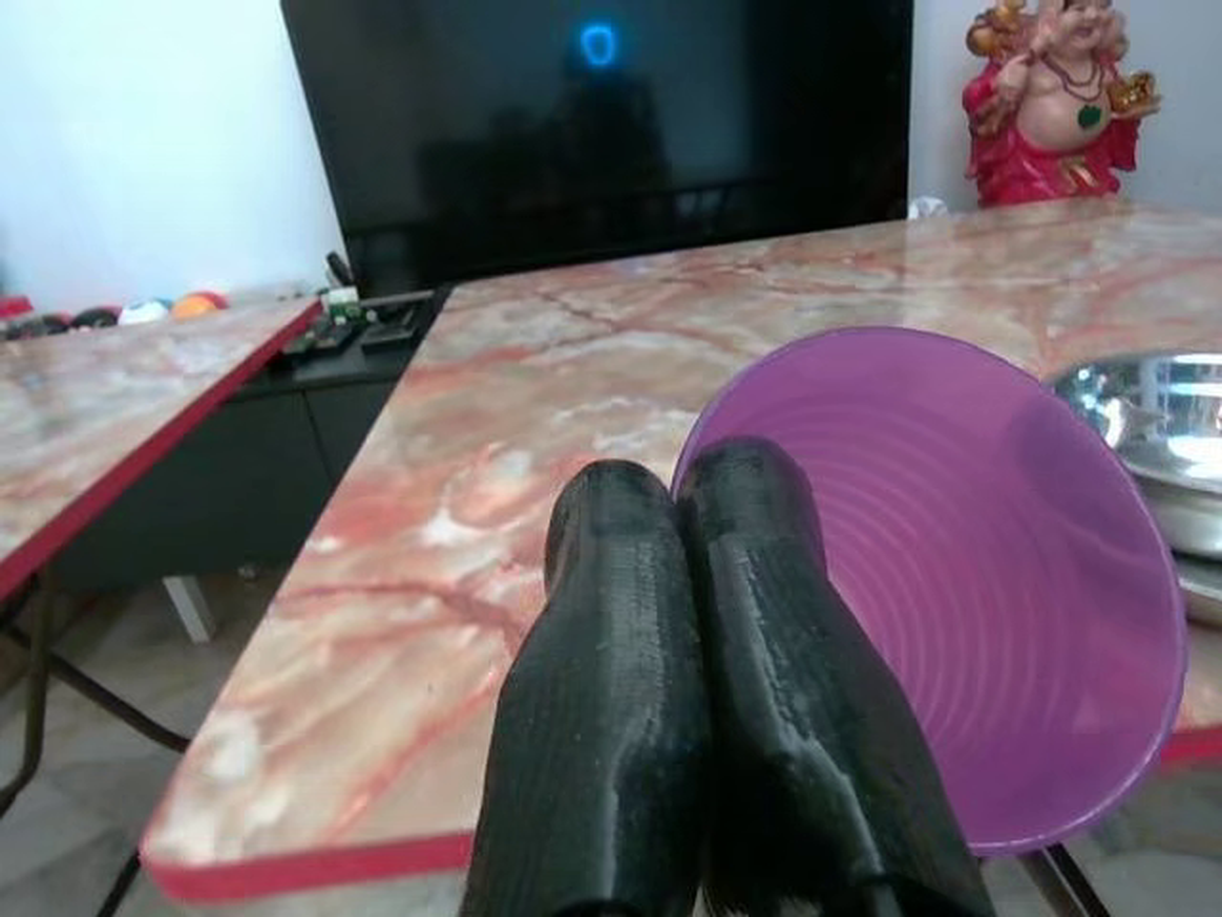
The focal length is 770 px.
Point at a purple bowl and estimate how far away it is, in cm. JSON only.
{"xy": [974, 575], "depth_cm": 14.4}
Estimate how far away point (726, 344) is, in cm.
65.2
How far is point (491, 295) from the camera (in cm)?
94.3
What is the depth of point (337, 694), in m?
0.316
